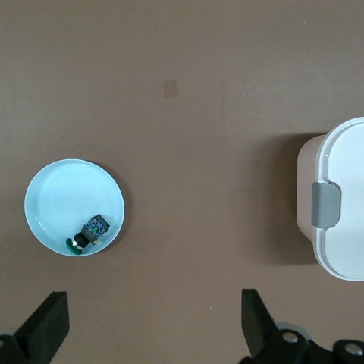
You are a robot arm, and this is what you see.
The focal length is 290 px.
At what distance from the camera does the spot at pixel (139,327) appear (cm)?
Approximately 59.2 centimeters
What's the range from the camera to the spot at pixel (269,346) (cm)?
Approximately 10.1 centimeters
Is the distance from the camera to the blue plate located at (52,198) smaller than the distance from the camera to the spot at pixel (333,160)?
No
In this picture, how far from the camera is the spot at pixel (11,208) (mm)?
Approximately 554 millimeters
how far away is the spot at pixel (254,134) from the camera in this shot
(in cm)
Approximately 54.6 centimeters
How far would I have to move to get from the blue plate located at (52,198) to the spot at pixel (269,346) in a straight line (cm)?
Approximately 52.8 centimeters
